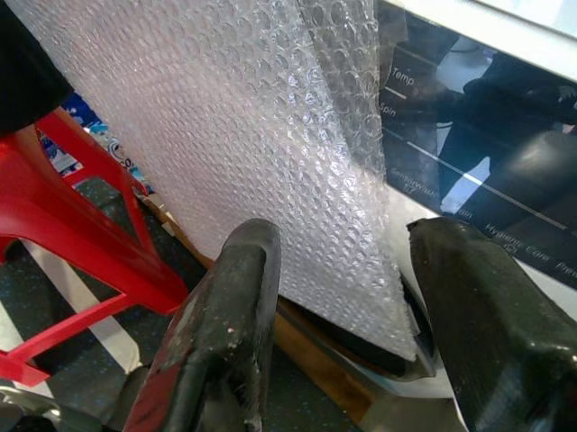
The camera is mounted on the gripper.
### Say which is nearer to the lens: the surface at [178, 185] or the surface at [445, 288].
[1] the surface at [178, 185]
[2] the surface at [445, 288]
2

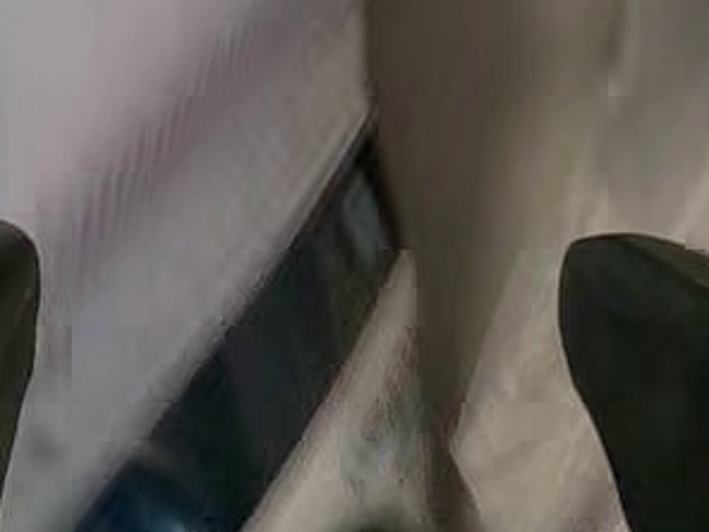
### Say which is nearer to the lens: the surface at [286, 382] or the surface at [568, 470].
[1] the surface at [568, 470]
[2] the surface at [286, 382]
2

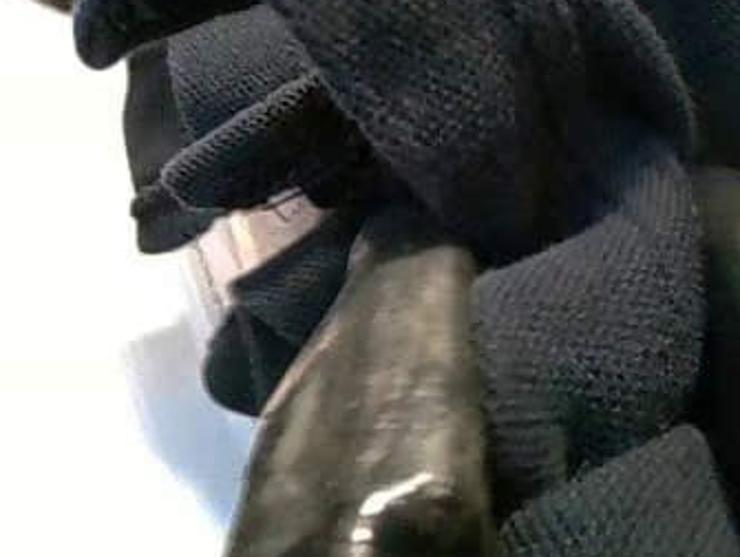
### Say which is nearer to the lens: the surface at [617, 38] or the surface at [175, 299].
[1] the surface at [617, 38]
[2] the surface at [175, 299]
1

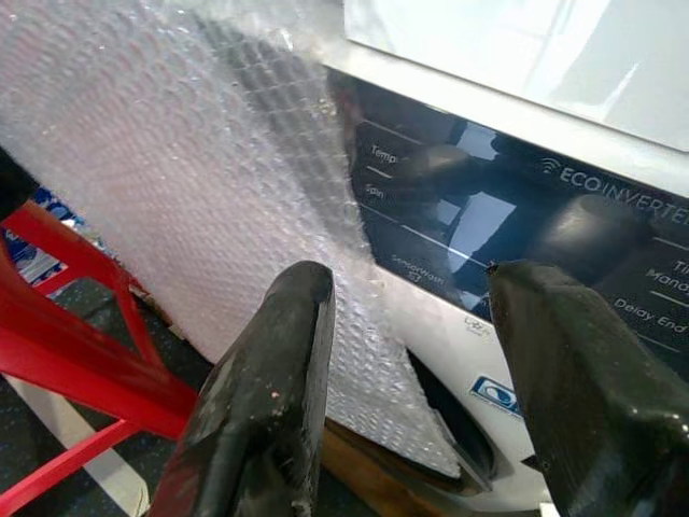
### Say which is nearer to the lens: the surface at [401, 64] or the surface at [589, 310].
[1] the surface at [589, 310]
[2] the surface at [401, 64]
1

